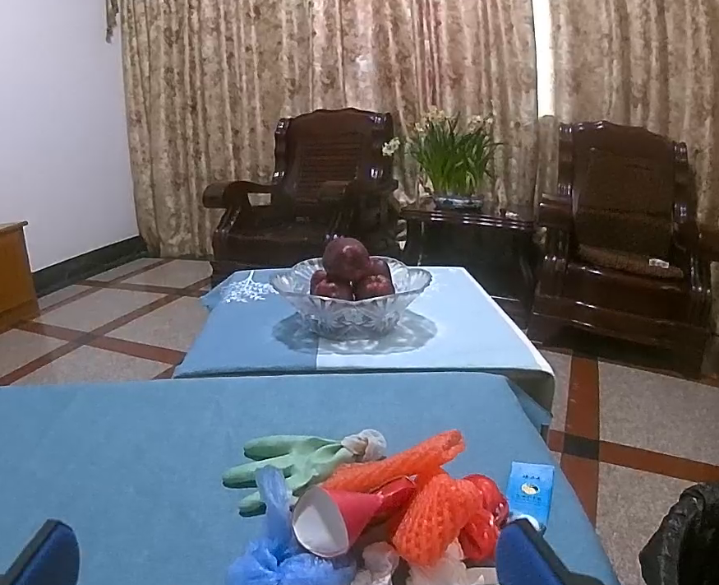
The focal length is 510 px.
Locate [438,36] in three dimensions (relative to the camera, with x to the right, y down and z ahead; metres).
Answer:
(0.482, -1.464, 2.595)

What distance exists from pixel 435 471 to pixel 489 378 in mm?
341

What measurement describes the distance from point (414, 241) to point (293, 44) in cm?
154.0

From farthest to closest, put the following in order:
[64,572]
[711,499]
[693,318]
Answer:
[693,318]
[711,499]
[64,572]

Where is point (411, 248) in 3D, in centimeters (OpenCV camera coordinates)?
(26.5, -22.5, 257.0)

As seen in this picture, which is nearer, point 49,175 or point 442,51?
point 442,51

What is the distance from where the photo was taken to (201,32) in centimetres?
316.3

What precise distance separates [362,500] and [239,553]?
0.14 metres

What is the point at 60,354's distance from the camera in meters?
2.02

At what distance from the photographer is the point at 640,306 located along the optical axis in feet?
6.06

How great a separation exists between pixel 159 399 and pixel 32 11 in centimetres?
355.7

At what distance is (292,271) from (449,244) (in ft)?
5.34

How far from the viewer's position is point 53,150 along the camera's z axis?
301.9 cm

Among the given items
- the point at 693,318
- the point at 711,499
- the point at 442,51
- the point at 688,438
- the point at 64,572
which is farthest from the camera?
the point at 442,51

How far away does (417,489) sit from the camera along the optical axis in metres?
0.37

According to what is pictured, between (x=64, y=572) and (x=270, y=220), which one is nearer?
(x=64, y=572)

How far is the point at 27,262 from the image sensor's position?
99.62 inches

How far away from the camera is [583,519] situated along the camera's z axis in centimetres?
41.3

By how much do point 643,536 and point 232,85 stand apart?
336.0 cm

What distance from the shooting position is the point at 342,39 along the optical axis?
9.198 feet

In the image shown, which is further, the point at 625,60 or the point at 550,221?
the point at 625,60

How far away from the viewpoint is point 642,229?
2.22 m

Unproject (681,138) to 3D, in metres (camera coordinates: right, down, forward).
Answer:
(1.742, -0.903, 2.235)
